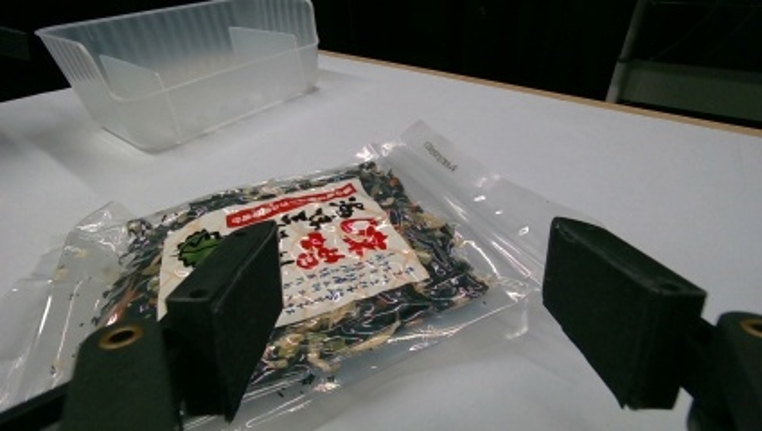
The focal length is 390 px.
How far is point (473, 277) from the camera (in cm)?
18.3
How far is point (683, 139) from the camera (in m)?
0.313
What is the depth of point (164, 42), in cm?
42.7
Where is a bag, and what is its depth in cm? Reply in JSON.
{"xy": [297, 261], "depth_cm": 19.0}
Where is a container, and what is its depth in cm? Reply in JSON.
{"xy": [180, 69], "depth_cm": 44.8}
